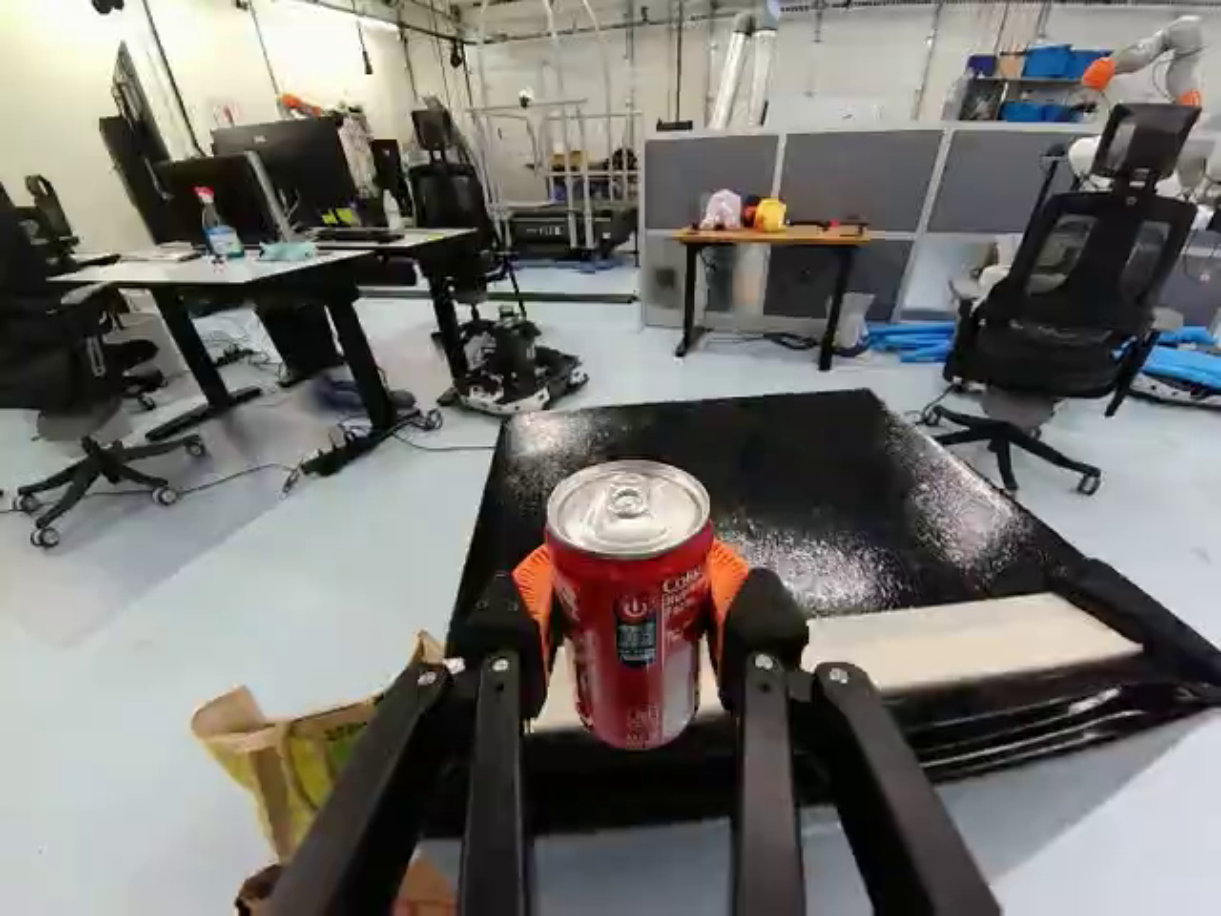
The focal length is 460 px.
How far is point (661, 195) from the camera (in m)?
2.84
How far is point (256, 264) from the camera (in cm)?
163.2
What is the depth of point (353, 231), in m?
1.93
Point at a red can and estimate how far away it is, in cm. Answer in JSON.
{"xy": [630, 529], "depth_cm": 15.4}
